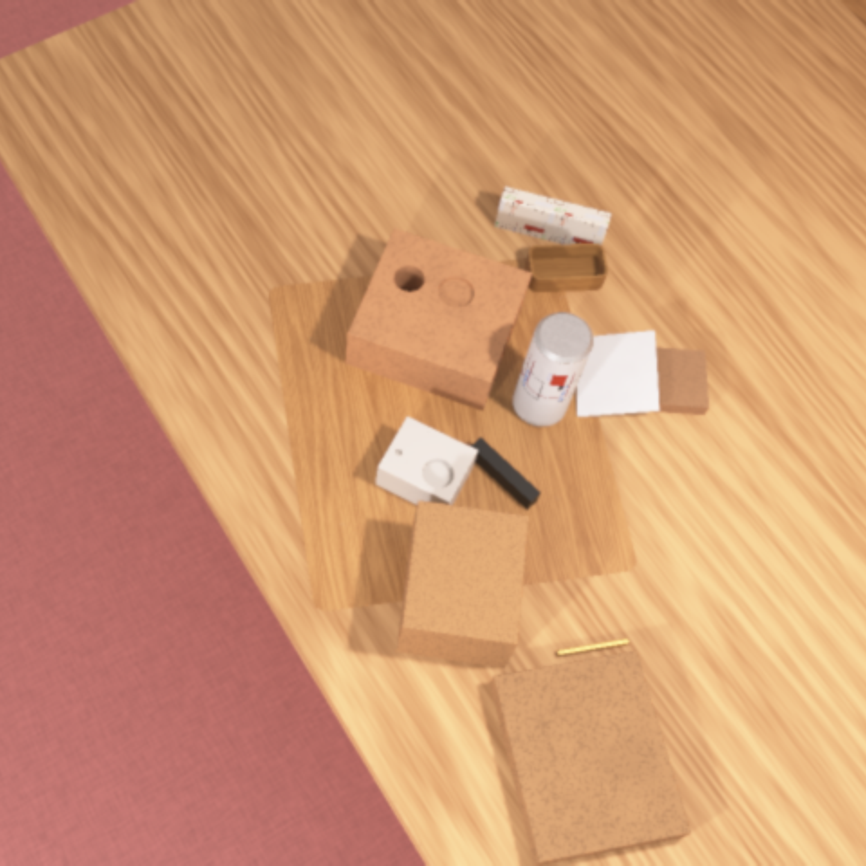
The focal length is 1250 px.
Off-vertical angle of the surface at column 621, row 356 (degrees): 72
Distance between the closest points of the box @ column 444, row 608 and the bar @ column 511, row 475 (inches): 1.5
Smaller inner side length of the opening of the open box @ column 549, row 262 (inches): 1.4
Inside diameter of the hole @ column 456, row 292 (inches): 1.4
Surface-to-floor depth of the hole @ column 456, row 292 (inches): 0.2
